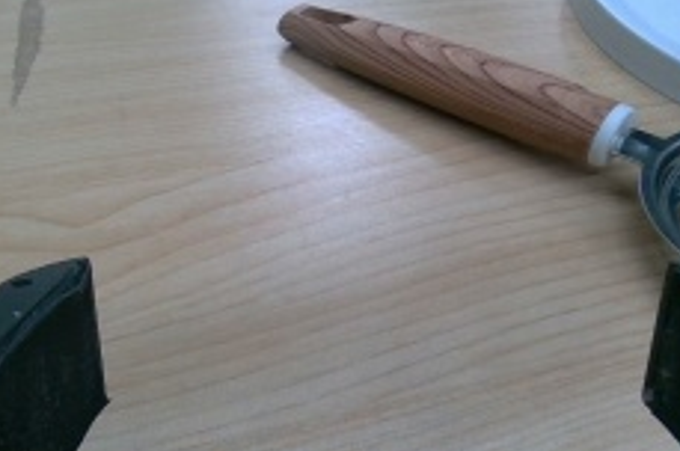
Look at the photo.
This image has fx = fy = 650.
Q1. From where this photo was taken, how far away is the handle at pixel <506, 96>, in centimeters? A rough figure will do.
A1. 18 cm

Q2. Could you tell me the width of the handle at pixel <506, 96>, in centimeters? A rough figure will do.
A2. 2 cm

